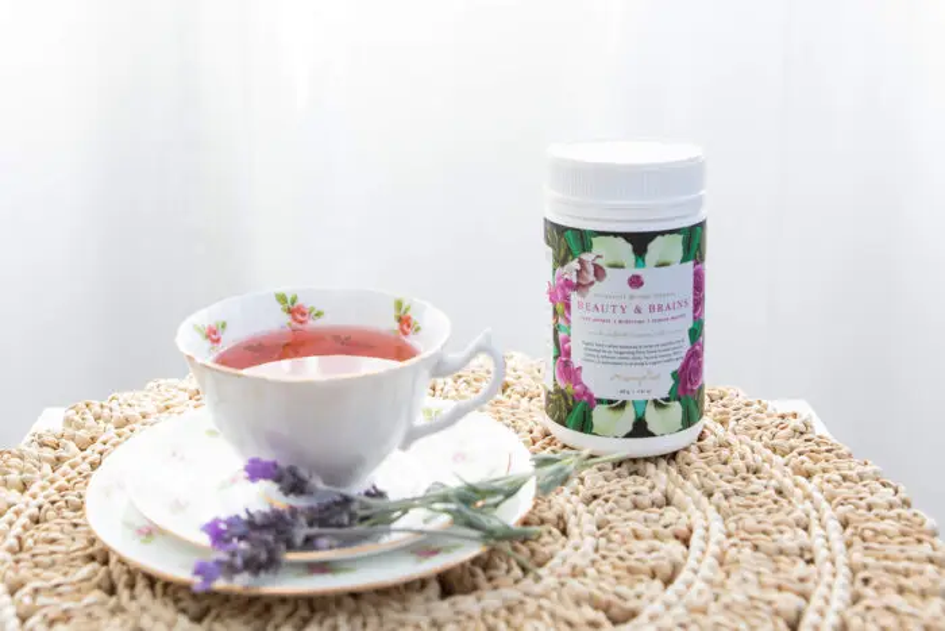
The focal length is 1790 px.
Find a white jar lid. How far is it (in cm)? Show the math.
Position in the image: (625, 174)
Endpoints: (548, 174), (704, 174)
Span in pixels = 704 − 548 = 156 px
True span ≈ 6.4 cm
Distance from the camera = focal length × true span ÷ span in pixels = 1790 × 6.4 ÷ 156 = 73.4 cm
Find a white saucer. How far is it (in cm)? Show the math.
Position in the image: (308, 576)
Endpoints: (97, 535), (531, 499)
Span in pixels = √((531 − 97)² + (535 − 499)²) = 435 px
True span ≈ 16.4 cm
Distance from the camera = focal length × true span ÷ span in pixels = 1790 × 16.4 ÷ 435 = 67.5 cm
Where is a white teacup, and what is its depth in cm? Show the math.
Position in the image: (328, 388)
Endpoints: (191, 369), (498, 388)
Span in pixels = √((498 − 191)² + (388 − 369)²) = 308 px
True span ≈ 11.8 cm
Distance from the camera = focal length × true span ÷ span in pixels = 1790 × 11.8 ÷ 308 = 68.6 cm
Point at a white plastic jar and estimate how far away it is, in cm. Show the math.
Position in the image: (625, 296)
Endpoints: (625, 142), (625, 453)
Span in pixels = 453 − 142 = 311 px
True span ≈ 13.1 cm
Distance from the camera = focal length × true span ÷ span in pixels = 1790 × 13.1 ÷ 311 = 75.4 cm
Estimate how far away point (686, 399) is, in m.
0.772
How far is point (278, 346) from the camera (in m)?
0.730
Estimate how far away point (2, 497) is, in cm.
73.7
